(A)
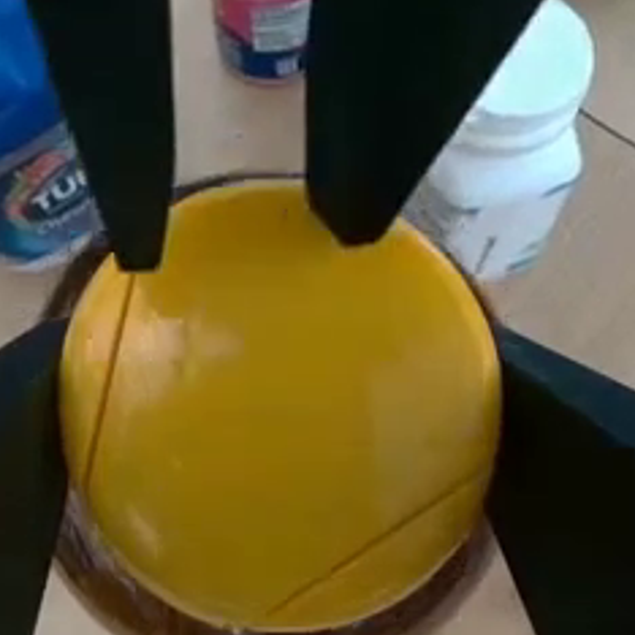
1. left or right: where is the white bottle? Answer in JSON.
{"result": "right"}
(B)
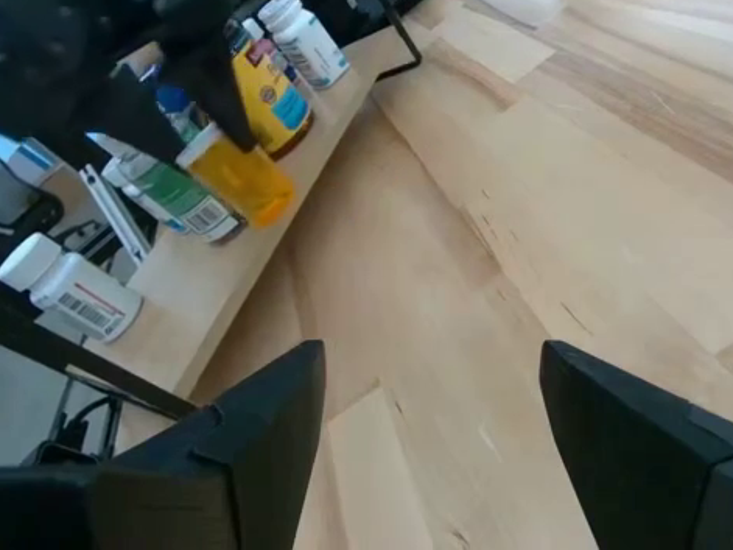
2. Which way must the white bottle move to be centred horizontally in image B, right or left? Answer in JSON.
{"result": "right"}
